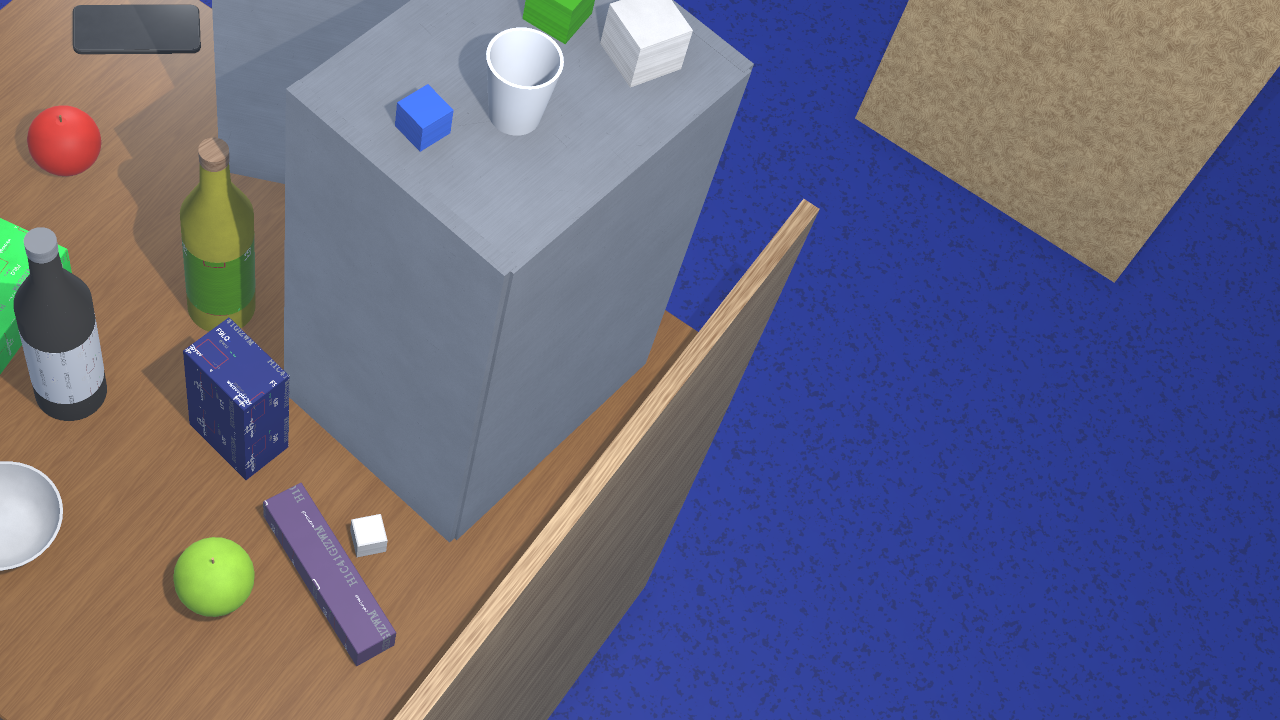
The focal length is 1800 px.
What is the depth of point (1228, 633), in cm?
289.0
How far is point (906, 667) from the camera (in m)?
2.76
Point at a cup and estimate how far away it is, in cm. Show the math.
Pixel: (521, 67)
Edge pixels: (523, 28), (527, 133)
Apparent size = √((527 − 523)² + (133 − 28)²) = 105 px
Physical size ≈ 8.9 cm
Distance = focal length × physical size ÷ apparent size = 1800 × 8.9 ÷ 105 = 152.6 cm
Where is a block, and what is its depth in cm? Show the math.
Pixel: (645, 38)
Edge pixels: (606, 50), (686, 21)
Apparent size = √((686 − 606)² + (50 − 21)²) = 85 px
Physical size ≈ 7.7 cm
Distance = focal length × physical size ÷ apparent size = 1800 × 7.7 ÷ 85 = 163.1 cm
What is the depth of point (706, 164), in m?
1.73
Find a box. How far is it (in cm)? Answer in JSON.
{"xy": [237, 398], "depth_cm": 181.5}
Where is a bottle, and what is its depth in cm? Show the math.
Pixel: (59, 333)
Edge pixels: (19, 331), (94, 316)
Apparent size = √((94 − 19)² + (331 − 316)²) = 76 px
Physical size ≈ 7.4 cm
Distance = focal length × physical size ÷ apparent size = 1800 × 7.4 ÷ 76 = 175.3 cm
